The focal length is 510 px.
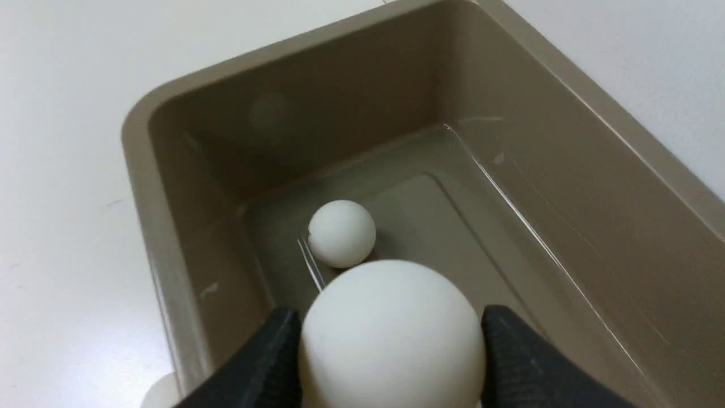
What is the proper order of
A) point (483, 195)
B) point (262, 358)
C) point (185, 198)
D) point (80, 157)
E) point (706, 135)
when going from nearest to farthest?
point (262, 358) → point (706, 135) → point (185, 198) → point (483, 195) → point (80, 157)

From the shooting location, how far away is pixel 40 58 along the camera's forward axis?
44.2 cm

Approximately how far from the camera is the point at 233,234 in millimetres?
310

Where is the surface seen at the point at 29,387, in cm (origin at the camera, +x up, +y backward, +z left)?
(-9.5, -28.1, 18.8)

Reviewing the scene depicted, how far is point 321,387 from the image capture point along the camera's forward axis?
0.310ft

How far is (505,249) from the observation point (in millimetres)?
311

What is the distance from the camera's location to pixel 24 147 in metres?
0.38

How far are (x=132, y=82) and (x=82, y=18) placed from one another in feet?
0.38

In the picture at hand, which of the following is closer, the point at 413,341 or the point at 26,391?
the point at 413,341

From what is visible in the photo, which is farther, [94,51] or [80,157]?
[94,51]

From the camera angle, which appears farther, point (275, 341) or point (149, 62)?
point (149, 62)

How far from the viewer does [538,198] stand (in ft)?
1.01

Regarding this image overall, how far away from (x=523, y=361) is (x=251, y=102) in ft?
0.81

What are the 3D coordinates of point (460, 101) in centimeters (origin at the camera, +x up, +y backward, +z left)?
(7.6, -34.8, -5.9)

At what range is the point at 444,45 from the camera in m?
0.33

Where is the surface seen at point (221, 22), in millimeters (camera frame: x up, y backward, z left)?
(167, -454, 134)

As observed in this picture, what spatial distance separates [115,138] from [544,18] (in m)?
0.31

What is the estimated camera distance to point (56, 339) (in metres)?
0.30

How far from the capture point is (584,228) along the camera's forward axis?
10.99 inches

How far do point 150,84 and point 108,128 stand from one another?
5.1cm

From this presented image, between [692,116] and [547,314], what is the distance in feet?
0.41

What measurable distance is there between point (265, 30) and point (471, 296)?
0.29 meters

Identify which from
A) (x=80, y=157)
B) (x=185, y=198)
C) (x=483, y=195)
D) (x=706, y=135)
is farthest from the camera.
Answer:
(x=80, y=157)
